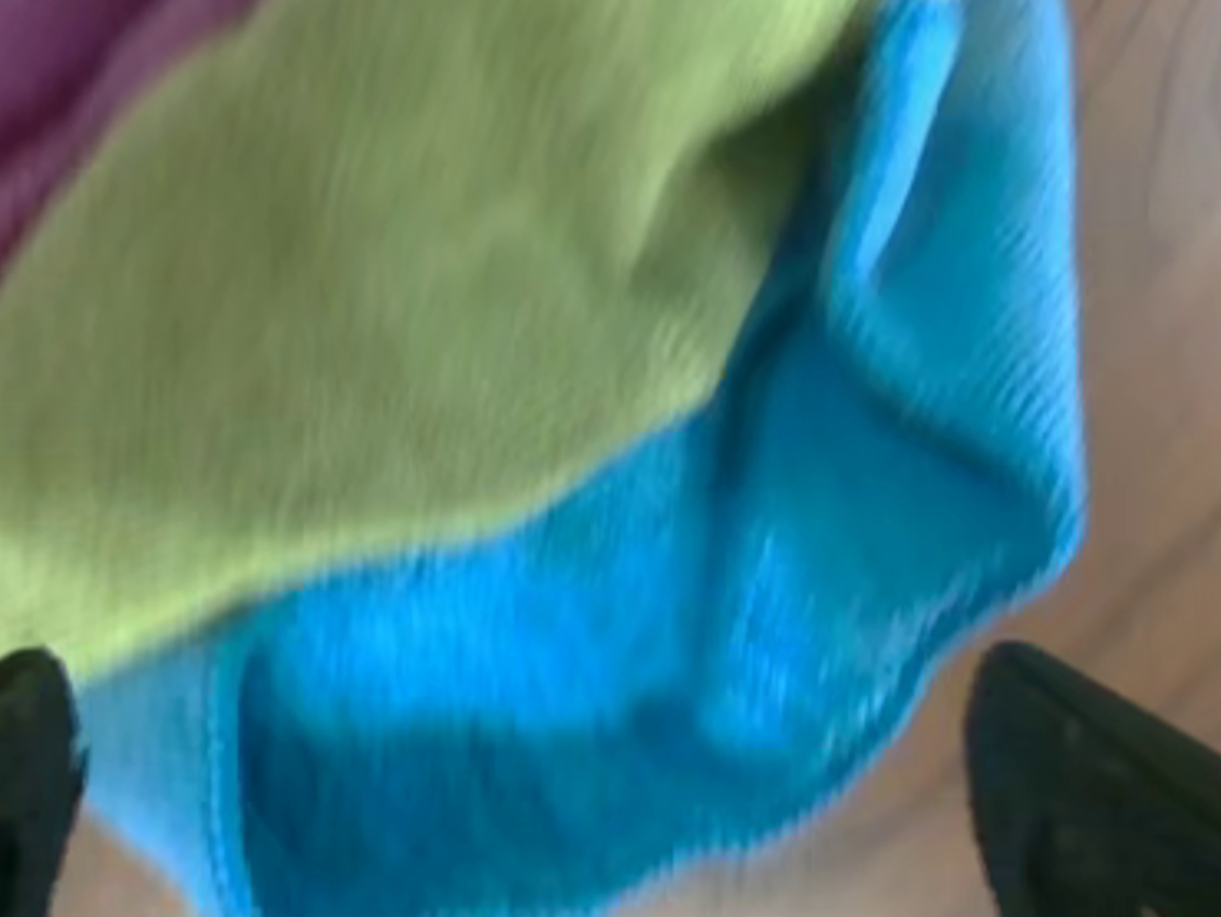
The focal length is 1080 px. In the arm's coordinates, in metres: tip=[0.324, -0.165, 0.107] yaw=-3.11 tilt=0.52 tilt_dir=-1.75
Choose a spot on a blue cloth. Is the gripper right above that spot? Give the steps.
Blue cloth: at (526, 717)
Going straight down, the gripper lands at: (456, 612)
Error right in the picture: about 0.010 m
Error up in the picture: about -0.016 m
Picture right, in the arm's axes = (cos(yaw), sin(yaw)) = (cos(-3.11), sin(-3.11)) = (-1.000, -0.032)
Picture up, in the arm's axes = (-sin(yaw), cos(yaw)) = (0.032, -1.000)
Move = error right * picture right + error up * picture up = 0.010 * (-1.000, -0.032) + (-0.016) * (0.032, -1.000) = (-0.011, 0.016) m
Target = tip + move = (0.324, -0.165) + (-0.011, 0.016) = (0.313, -0.149) m
Length of the move = sqrt((-0.011)^2 + 0.016^2) = 0.019 m
Lined up (within 0.02 m)? 0.019 < 0.02, so yes
